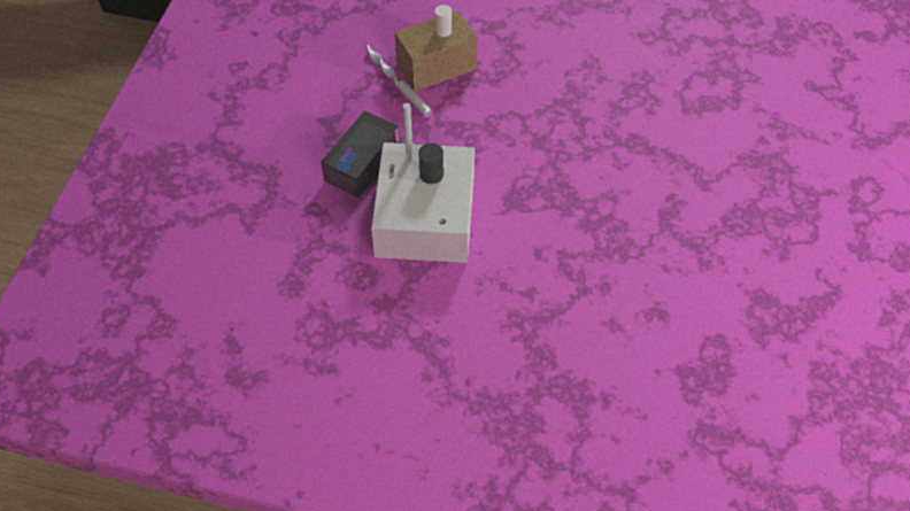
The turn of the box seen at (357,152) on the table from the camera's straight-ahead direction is 31 deg.
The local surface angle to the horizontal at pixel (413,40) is 0 deg.
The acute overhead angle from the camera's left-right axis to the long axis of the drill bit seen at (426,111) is 55 deg.
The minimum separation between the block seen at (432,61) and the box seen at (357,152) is 2.6 inches.
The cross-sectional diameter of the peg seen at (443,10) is 0.6 inches.
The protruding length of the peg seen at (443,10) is 1.0 inches.
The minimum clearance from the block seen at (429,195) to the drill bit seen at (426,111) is 2.7 inches.
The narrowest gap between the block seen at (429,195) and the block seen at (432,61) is 4.1 inches.
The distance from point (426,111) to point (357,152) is 3.7 inches.
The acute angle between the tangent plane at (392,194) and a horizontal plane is 0 deg.
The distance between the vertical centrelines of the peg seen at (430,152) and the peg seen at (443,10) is 7.0 inches.
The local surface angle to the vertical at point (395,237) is 0 deg.
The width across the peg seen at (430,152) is 0.9 inches.
